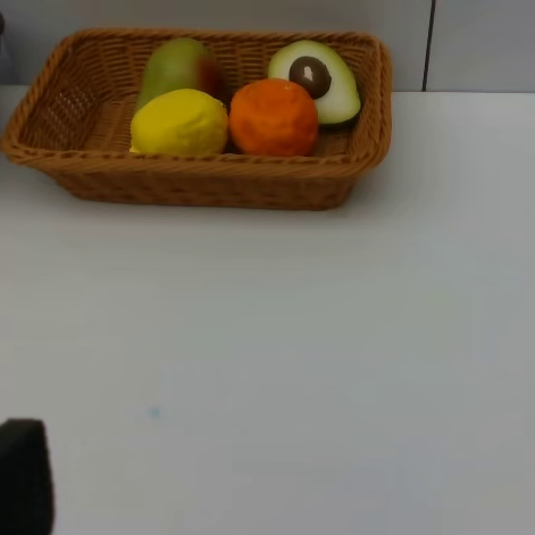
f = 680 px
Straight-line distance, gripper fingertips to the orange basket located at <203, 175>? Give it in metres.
approx. 0.40 m
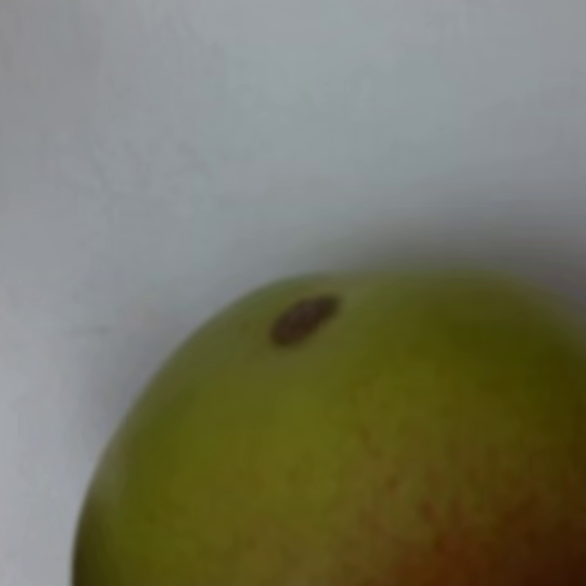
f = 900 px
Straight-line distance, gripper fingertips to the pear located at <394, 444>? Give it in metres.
approx. 0.04 m
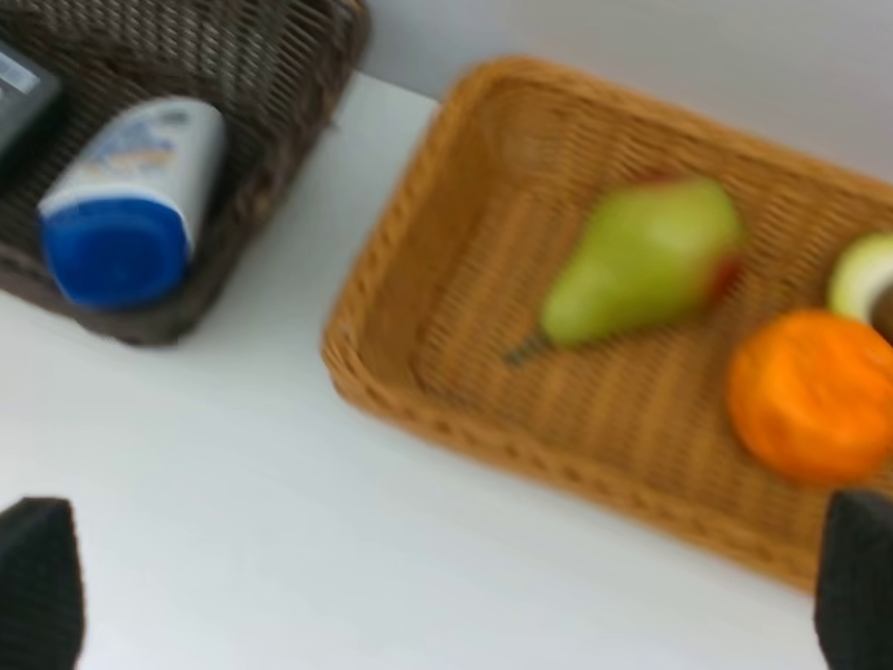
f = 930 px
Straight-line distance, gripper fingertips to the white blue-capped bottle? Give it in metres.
approx. 0.25 m
